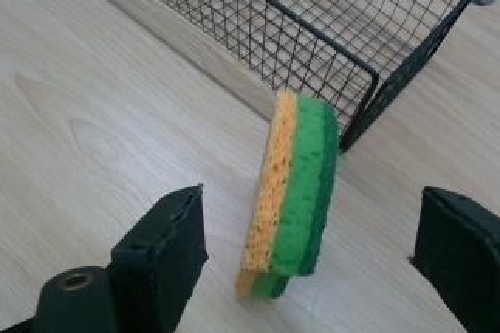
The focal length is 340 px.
Looking through the camera, the sponge is about 12.1 centimeters away.
The width across the sponge works out to 2.6 centimeters.
